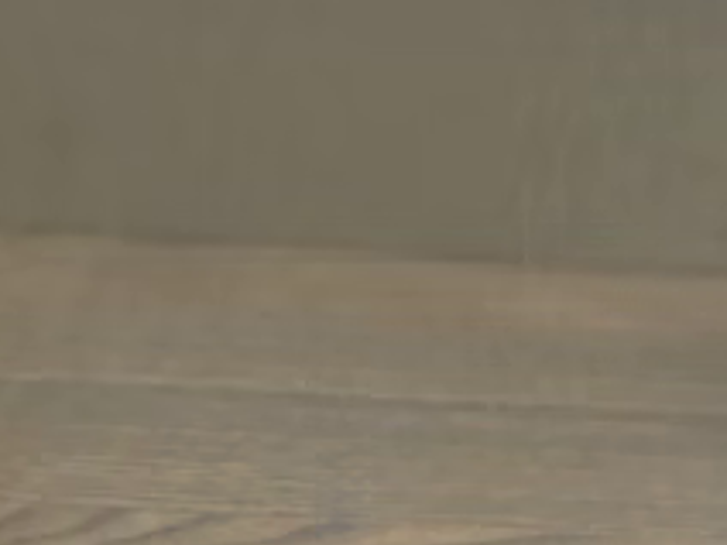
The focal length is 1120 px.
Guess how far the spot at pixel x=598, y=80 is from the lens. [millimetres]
It's roughly 620 millimetres from the lens.

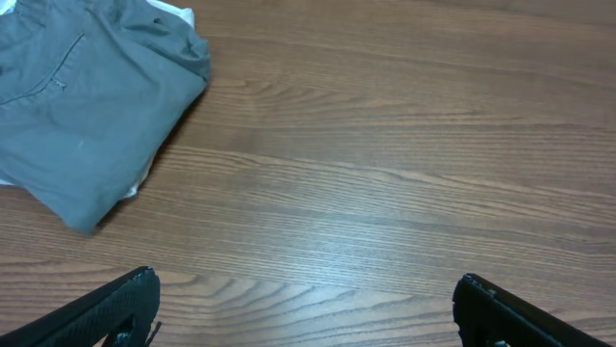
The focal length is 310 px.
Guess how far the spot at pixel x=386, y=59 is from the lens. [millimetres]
It's roughly 518 millimetres from the lens.

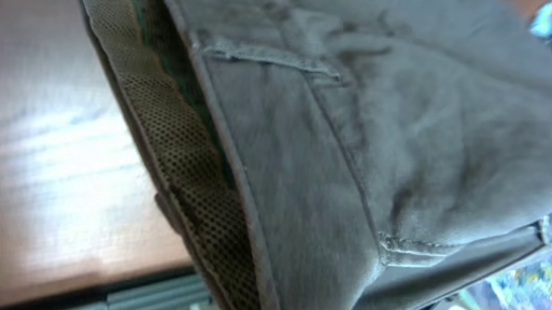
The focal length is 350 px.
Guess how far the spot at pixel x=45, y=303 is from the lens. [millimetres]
It's roughly 347 millimetres from the lens.

